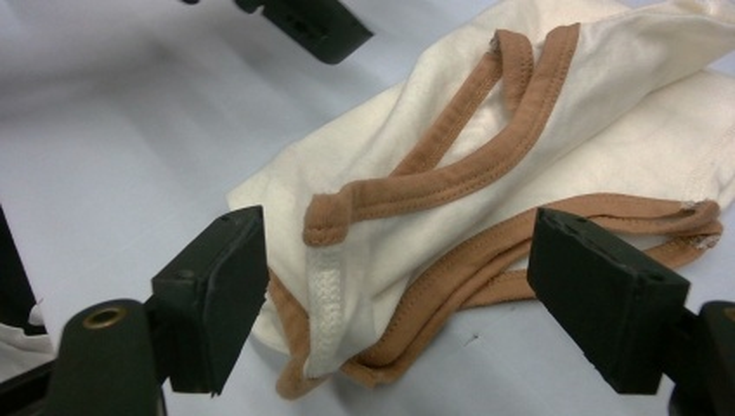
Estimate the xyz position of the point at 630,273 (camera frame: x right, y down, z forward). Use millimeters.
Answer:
(46, 11, 65)

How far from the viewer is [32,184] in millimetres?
178

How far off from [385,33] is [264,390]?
19.4 centimetres

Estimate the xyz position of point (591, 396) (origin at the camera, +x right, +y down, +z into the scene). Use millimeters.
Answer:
(74, 61, 122)

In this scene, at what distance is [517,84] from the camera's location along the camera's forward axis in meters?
0.143

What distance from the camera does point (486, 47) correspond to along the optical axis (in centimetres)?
16.0

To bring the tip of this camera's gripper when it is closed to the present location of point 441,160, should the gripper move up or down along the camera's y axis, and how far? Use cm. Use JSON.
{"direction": "up", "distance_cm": 2.6}

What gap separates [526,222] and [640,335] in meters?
0.084

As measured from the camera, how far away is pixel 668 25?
0.483 ft

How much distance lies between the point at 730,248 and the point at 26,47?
380mm

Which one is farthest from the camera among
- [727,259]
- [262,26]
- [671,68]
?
[262,26]

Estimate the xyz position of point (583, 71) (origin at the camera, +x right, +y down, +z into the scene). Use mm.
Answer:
(82, -51, 140)

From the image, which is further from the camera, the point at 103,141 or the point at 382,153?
the point at 103,141

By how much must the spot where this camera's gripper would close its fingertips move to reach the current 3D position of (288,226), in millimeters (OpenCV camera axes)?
(-35, -3, 13)

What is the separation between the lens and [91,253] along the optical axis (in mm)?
158

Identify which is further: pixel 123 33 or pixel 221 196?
pixel 123 33

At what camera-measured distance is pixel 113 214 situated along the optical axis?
0.167 m

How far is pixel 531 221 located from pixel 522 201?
0.49 inches

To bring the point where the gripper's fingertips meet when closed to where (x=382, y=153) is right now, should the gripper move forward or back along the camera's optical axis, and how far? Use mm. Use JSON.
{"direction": "forward", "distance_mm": 21}

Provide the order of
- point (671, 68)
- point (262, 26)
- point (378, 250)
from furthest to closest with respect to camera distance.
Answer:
point (262, 26) → point (671, 68) → point (378, 250)

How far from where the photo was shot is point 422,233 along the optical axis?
4.80 inches

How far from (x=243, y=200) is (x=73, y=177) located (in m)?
0.103

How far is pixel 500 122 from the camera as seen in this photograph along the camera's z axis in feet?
0.467

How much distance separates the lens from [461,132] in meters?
0.141

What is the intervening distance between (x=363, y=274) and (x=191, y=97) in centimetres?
15.4

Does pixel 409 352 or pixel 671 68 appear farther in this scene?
pixel 671 68

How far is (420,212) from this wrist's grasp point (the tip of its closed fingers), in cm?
1.5
